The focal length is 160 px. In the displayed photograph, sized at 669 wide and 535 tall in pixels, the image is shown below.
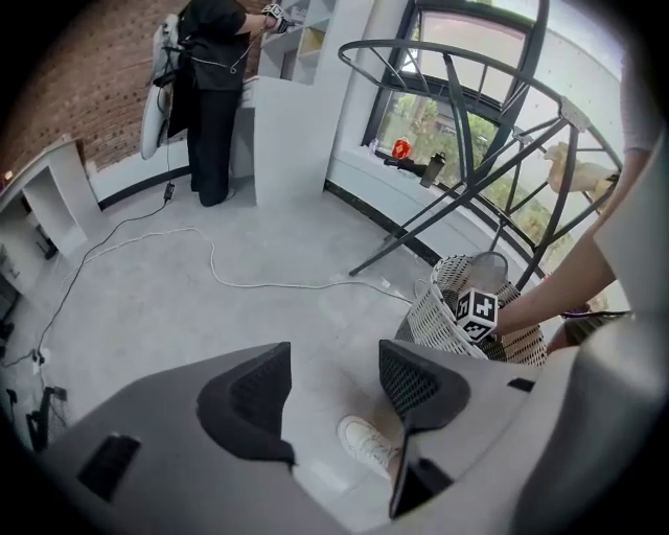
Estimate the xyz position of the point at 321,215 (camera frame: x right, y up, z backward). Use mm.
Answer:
(-84, 348, -1023)

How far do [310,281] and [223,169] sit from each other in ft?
2.826

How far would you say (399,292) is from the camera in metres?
0.743

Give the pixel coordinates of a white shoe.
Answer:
(367, 444)

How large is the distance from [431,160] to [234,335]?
49.54 inches

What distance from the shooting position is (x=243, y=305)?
0.512 metres

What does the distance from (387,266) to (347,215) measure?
497mm

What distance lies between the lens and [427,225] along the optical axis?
0.425 meters

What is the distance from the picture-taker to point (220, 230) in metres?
0.715

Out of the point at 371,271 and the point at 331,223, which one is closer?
the point at 371,271

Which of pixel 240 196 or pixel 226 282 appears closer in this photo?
pixel 226 282

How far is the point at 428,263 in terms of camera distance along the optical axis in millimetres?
955

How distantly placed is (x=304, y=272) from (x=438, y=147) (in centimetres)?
129.7

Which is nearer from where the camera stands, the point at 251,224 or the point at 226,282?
the point at 226,282

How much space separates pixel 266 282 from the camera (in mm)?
599

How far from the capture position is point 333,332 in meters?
0.535

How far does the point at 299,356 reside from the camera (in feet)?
1.490

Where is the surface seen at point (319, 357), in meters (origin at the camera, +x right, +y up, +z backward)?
(-0.047, -0.291, -0.466)
